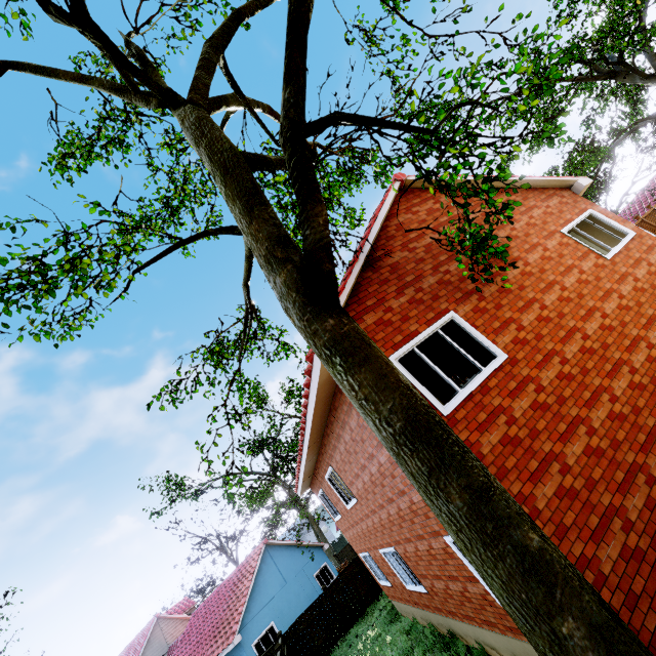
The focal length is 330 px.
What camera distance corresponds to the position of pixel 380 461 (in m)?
7.46

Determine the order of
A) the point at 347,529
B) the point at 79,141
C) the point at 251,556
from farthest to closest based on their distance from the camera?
the point at 251,556 → the point at 347,529 → the point at 79,141

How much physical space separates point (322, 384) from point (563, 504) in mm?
4304

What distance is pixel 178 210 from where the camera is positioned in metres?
10.7

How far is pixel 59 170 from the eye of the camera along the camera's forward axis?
30.5ft

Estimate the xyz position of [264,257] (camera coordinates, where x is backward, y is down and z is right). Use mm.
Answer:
(-3643, -780, -700)

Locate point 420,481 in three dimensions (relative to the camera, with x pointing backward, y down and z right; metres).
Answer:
(-2.72, 1.27, 0.77)

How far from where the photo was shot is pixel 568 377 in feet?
20.7

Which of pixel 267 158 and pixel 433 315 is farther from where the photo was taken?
pixel 433 315

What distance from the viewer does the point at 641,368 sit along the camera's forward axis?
260 inches

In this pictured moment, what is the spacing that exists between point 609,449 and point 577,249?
5611 millimetres

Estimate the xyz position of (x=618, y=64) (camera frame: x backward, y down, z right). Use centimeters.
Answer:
(-1338, -1077, 1186)

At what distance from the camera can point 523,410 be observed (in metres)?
5.79

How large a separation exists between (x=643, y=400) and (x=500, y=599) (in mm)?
5907

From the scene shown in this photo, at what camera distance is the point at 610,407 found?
6004 millimetres

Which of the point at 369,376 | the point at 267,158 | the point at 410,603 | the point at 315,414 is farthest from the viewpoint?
the point at 410,603

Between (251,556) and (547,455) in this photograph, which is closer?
(547,455)

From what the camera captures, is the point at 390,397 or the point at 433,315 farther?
the point at 433,315

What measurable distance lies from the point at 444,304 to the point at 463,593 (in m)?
6.49

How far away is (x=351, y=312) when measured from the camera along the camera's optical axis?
673 centimetres

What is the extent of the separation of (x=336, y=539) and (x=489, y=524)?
7528 centimetres

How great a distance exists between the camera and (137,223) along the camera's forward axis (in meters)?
10.3

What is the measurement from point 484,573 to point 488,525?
1.18 ft
